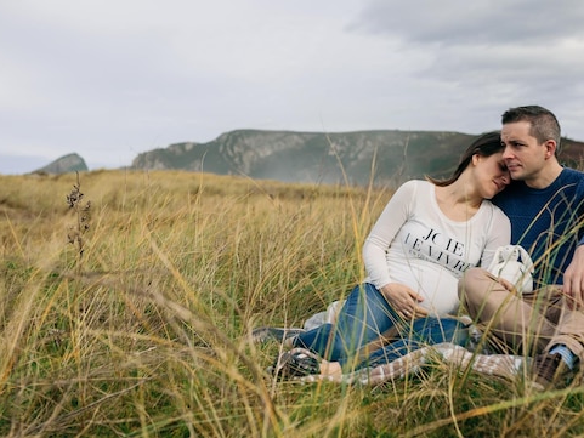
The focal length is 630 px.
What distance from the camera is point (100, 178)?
16067 millimetres

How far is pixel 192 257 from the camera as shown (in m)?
3.46

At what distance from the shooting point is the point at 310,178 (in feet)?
14.5

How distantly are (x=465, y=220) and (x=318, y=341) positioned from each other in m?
0.92

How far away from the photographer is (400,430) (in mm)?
1741

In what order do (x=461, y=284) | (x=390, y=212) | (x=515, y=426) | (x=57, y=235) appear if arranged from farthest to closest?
(x=57, y=235)
(x=390, y=212)
(x=461, y=284)
(x=515, y=426)

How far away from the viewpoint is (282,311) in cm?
336

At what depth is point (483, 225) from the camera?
299 cm

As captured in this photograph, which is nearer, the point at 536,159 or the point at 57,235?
the point at 536,159

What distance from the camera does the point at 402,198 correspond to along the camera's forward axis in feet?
10.0

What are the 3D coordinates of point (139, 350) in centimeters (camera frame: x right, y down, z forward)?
(-59, 50, 243)

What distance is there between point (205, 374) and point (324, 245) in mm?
2435

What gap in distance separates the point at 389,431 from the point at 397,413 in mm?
56

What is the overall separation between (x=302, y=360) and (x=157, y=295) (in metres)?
1.39

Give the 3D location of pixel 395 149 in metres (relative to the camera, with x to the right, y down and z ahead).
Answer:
(0.73, -0.49, 4.43)

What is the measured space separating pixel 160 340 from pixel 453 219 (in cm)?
180

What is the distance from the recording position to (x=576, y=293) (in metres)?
2.32

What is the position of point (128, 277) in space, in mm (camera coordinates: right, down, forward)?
(-685, 244, 2657)

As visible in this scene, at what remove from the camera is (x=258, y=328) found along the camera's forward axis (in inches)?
119

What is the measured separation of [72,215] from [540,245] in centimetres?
682

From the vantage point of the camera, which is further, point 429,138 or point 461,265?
point 429,138

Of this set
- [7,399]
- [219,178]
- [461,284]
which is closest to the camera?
[7,399]

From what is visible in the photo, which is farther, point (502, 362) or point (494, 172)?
point (494, 172)
